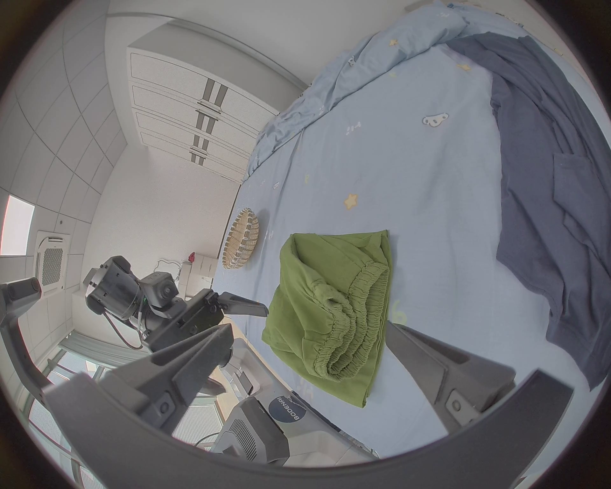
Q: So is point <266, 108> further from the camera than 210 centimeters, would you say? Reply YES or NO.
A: NO
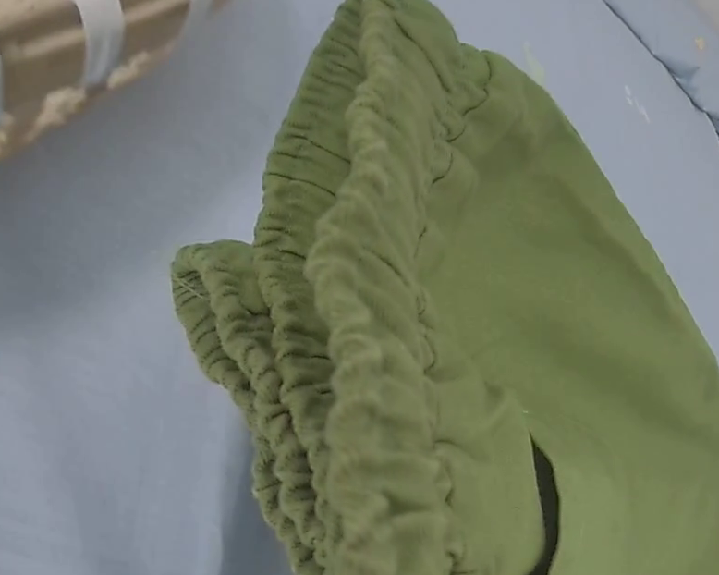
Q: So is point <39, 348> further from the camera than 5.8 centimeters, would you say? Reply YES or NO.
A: YES
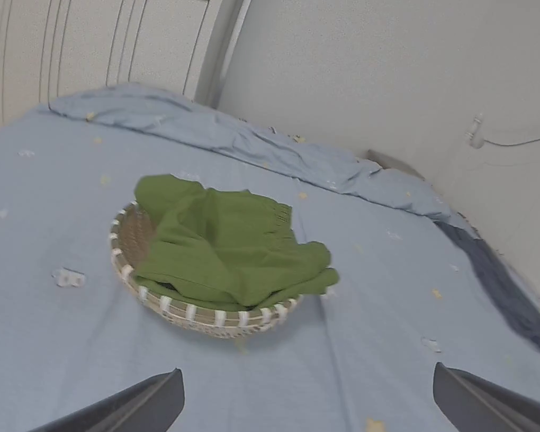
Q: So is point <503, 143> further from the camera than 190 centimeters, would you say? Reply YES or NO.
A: NO
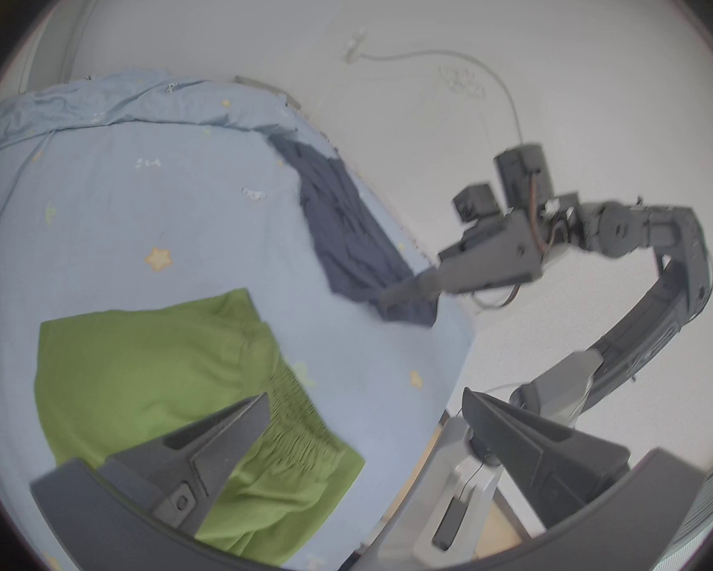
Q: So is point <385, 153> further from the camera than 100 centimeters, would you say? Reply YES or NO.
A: NO
